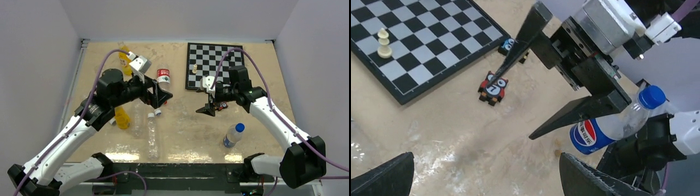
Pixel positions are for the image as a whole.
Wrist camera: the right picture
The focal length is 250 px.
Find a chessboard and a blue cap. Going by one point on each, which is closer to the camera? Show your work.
Chessboard: at (406, 25), depth ≈ 52.3 cm
Blue cap: at (653, 96), depth ≈ 33.4 cm
Depths: 33.4 < 52.3
Closer: blue cap
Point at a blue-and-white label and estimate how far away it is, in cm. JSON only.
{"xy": [598, 130], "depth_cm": 40.9}
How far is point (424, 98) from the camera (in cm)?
48.4
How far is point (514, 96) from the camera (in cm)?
55.6
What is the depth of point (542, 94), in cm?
58.7
